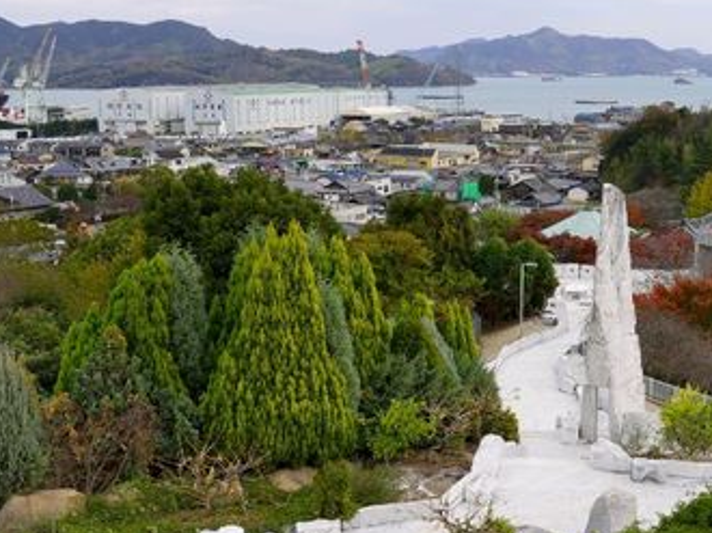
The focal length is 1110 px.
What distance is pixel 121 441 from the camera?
44.1 ft

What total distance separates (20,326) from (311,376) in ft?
19.9

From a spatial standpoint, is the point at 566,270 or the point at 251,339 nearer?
the point at 251,339

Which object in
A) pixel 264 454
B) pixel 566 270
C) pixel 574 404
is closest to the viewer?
pixel 264 454

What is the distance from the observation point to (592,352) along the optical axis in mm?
14343

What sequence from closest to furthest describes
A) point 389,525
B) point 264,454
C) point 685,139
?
point 389,525 → point 264,454 → point 685,139

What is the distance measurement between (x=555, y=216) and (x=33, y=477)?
34.3m

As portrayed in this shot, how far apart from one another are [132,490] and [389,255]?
14380 millimetres

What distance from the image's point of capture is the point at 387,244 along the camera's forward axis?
27.0 meters

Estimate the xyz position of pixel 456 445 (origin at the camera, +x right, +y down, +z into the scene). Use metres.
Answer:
(1.38, 2.47, 15.05)

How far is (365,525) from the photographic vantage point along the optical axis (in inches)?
466

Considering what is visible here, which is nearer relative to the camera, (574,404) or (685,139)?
(574,404)

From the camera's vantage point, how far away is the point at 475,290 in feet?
94.8

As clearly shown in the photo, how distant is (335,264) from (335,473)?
16.3 feet

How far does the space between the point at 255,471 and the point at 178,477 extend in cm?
140

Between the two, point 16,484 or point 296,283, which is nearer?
point 16,484

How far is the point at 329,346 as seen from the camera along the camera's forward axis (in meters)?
15.2

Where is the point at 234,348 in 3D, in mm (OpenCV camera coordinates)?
(-1613, 1092, 14691)

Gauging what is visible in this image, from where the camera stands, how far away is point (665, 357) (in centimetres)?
2050

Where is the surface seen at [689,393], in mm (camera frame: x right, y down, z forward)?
(4205, 1600, 13701)

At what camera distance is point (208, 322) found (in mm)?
15614

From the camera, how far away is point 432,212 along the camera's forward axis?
3001 cm

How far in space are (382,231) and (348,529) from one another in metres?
17.3
